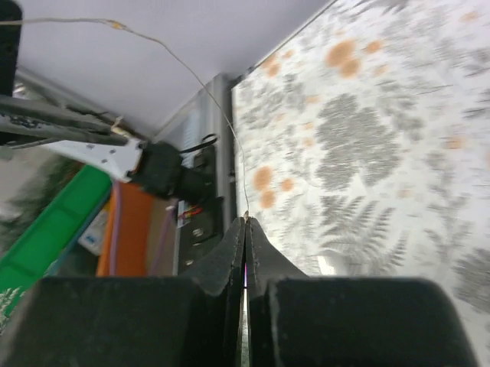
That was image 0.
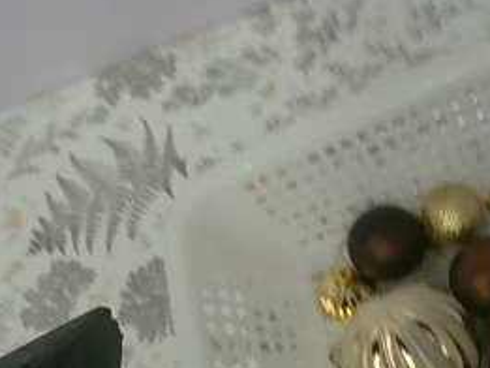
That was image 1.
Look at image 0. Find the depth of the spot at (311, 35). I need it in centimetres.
Measured from the camera, the spot at (311, 35) is 51.0 cm away.
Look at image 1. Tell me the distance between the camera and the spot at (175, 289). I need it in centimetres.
The distance between the lens and the spot at (175, 289) is 41.2 cm.
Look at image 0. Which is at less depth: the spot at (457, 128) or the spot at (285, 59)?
From the camera's viewpoint, the closer of the spot at (457, 128) and the spot at (285, 59) is the spot at (457, 128).
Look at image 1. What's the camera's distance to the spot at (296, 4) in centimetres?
The spot at (296, 4) is at a depth of 57.1 cm.
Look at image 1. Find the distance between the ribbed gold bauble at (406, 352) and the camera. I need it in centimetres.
In camera coordinates, the ribbed gold bauble at (406, 352) has a depth of 36.7 cm.
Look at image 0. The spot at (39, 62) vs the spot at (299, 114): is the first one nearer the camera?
no
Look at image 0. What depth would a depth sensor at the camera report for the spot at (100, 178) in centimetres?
In camera coordinates, the spot at (100, 178) has a depth of 62.2 cm.
